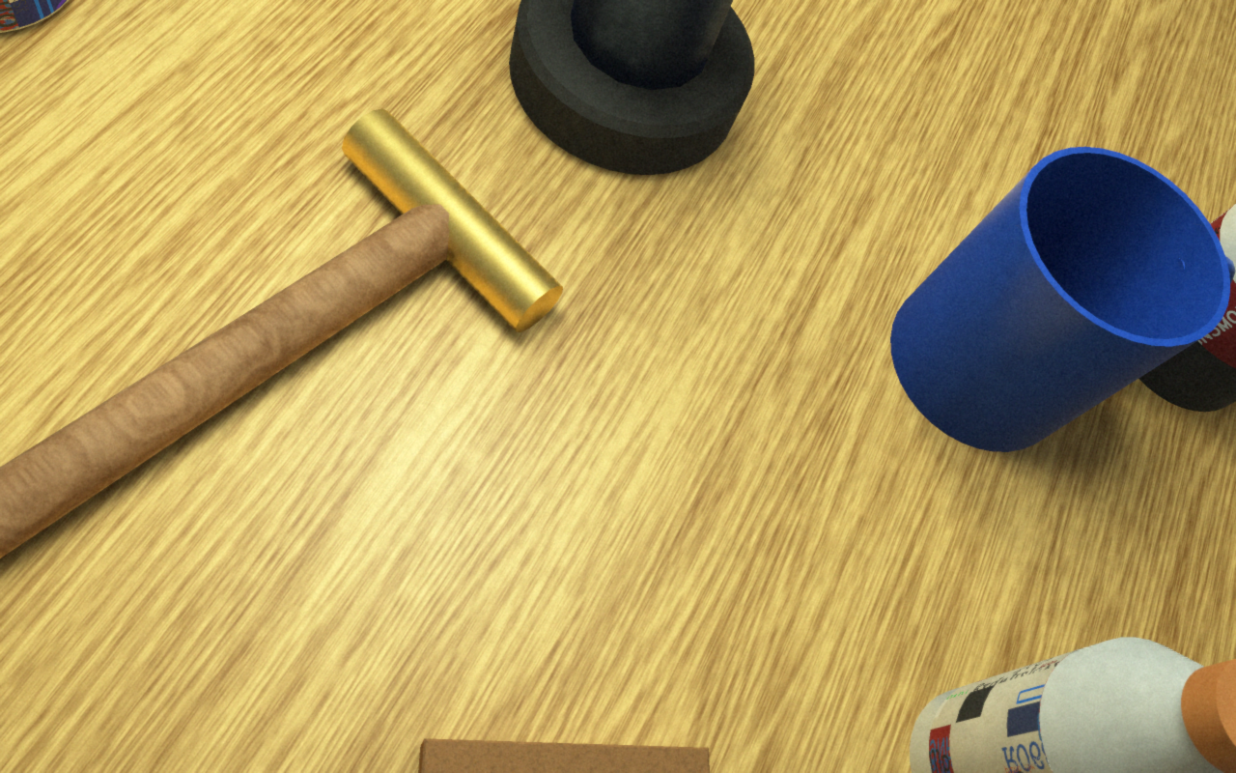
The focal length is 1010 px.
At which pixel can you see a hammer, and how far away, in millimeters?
(285, 328), 379 millimeters

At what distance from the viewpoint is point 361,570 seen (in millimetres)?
371

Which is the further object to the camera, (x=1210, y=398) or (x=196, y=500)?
(x=1210, y=398)

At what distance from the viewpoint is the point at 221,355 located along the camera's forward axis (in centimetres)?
36.7

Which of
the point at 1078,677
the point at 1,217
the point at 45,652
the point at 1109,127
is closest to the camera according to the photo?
the point at 1078,677

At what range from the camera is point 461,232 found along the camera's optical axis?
41.5 centimetres

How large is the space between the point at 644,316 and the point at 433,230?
9.9cm

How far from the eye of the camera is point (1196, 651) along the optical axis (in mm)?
440

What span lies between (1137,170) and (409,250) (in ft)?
0.972

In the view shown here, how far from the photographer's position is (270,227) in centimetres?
42.3

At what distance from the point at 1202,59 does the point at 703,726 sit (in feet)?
1.722

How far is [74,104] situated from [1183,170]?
0.569 metres

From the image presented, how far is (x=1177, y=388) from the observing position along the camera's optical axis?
0.488m

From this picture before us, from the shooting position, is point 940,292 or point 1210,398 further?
point 1210,398

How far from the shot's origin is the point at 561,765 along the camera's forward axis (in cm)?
33.7

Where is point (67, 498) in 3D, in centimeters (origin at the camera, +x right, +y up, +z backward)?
(-18.5, -3.7, -34.0)

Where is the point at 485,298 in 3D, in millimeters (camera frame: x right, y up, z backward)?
(-55, 37, -421)

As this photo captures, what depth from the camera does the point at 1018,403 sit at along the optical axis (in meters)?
0.420
